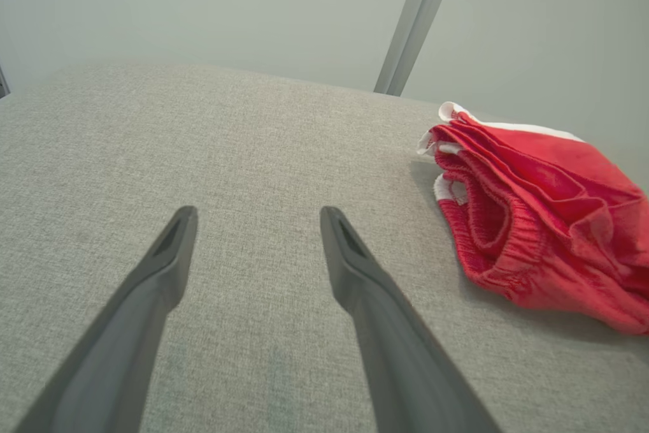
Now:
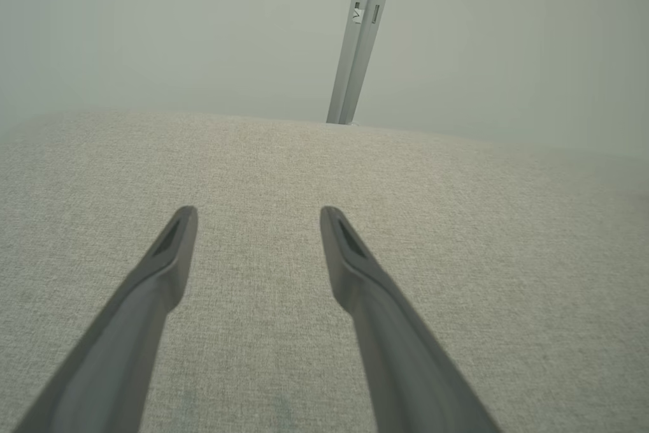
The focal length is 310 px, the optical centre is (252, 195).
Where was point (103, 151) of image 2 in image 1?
[153, 99]
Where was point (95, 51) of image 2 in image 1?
[139, 1]
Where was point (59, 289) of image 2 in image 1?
[115, 232]
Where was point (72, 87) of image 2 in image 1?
[112, 38]
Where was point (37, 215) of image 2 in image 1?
[90, 157]
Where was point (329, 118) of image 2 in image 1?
[376, 93]
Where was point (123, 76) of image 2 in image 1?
[165, 29]
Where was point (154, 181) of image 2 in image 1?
[207, 134]
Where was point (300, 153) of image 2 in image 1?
[359, 120]
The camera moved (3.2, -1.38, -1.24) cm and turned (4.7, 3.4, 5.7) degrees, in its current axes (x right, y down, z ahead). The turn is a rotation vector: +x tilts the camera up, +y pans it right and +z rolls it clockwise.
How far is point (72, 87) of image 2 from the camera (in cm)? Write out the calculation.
Same point in image 1: (112, 38)
Lens distortion: small
Without the rotation = (112, 38) rotated by (-4.7, -3.4, -5.7) degrees = (81, 80)
Disparity in x = 81 - 72 = 9 px, too small to triangulate
Depth by eye: about 74.1 cm
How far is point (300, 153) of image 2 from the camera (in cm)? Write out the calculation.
Same point in image 1: (359, 120)
Lens distortion: small
Without the rotation = (359, 120) rotated by (-4.7, -3.4, -5.7) degrees = (331, 139)
Disparity in x = 331 - 300 = 31 px
Pixels from centre = 331 - 252 = 79 px
Depth = (focal length * move right - pixels from centre * move ahead) / disparity = (310 * 3.2 - 79 * (-1.24)) / 31 = (992 - (-97.96)) / 31 = 1089.96 / 31 = 35.2 cm
